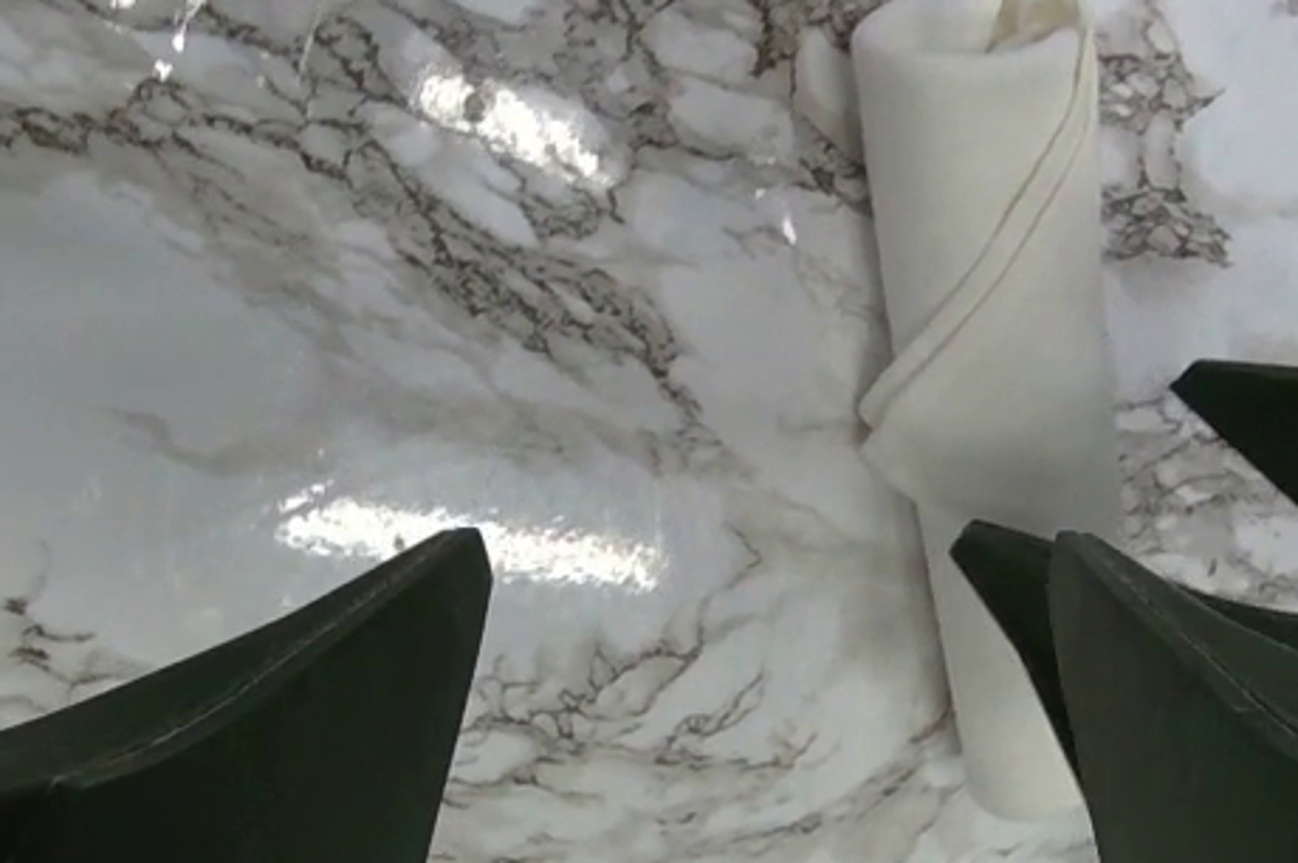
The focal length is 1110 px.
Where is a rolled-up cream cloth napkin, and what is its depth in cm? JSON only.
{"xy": [977, 71], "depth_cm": 23.4}
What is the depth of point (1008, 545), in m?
0.239
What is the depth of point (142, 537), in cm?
20.3
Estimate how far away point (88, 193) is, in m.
0.183
